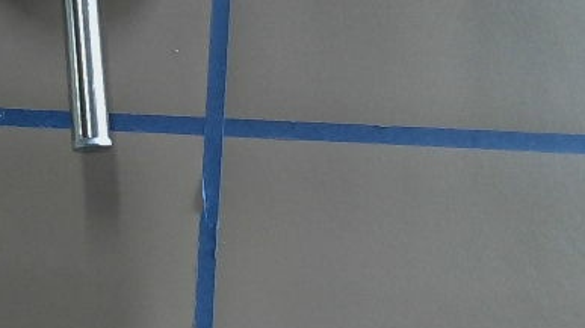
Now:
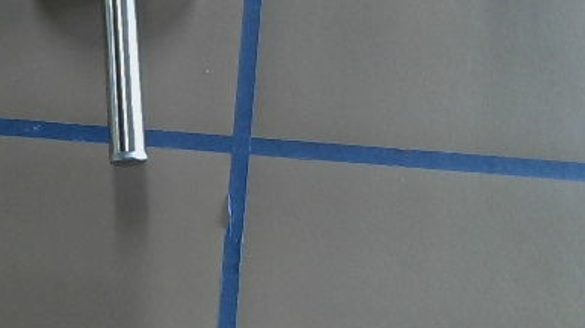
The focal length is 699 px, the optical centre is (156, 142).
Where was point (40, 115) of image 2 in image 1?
[4, 102]
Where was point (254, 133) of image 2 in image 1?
[228, 114]
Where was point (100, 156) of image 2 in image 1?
[65, 143]
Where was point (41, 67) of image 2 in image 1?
[4, 51]
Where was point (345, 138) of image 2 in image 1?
[322, 116]
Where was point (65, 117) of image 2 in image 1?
[30, 103]
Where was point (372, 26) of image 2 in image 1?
out of view
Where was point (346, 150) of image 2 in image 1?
[324, 128]
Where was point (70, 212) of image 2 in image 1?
[38, 202]
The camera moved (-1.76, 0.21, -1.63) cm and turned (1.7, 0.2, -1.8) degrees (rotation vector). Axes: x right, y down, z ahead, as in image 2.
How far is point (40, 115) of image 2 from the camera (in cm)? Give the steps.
Same point in image 1: (4, 102)
Lens distortion: small
With the camera's turn undone = (4, 102) rotated by (-1.7, -0.2, 1.8) degrees = (3, 118)
Disparity in x = 3 − 40 = -37 px
Pixels from centre = 3 − 156 = -153 px
Depth = (focal length × move right − pixels from centre × move ahead) / disparity = (699 × (-1.76) − (-153) × (-1.63)) / (-37) = (-1230.24 − 249.39) / (-37) = -1479.63 / (-37) = 40.0 cm
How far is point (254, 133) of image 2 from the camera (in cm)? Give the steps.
Same point in image 1: (228, 114)
Lens distortion: small
With the camera's turn undone = (228, 114) rotated by (-1.7, -0.2, 1.8) degrees = (226, 137)
Disparity in x = 226 − 254 = -28 px
Pixels from centre = 226 − 156 = 70 px
Depth = (focal length × move right − pixels from centre × move ahead) / disparity = (699 × (-1.76) − 70 × (-1.63)) / (-28) = (-1230.24 − (-114.1)) / (-28) = -1116.14 / (-28) = 39.9 cm
